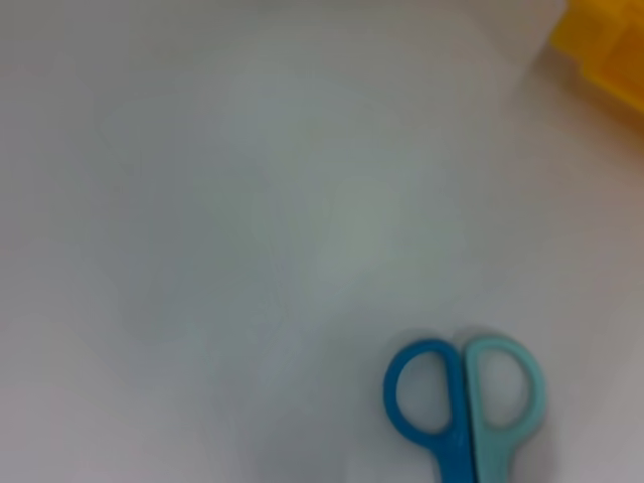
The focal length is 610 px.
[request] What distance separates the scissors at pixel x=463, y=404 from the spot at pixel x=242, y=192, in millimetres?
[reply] 105 mm
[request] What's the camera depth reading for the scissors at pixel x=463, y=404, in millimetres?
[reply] 200 mm
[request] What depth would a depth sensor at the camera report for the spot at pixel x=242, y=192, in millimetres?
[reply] 218 mm
